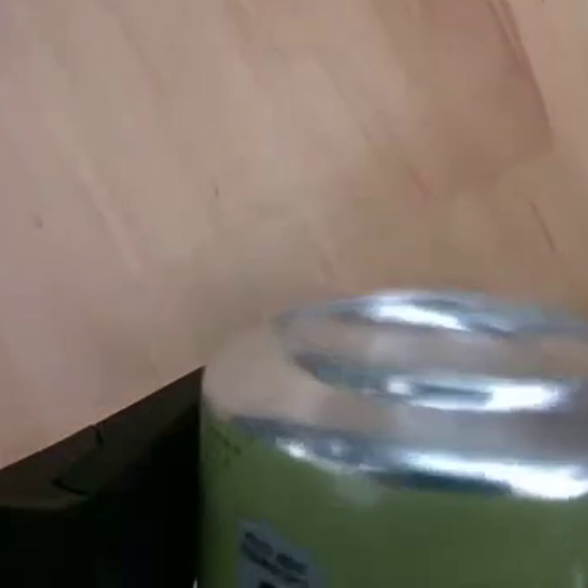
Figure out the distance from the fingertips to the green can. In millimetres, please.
approximately 41 mm
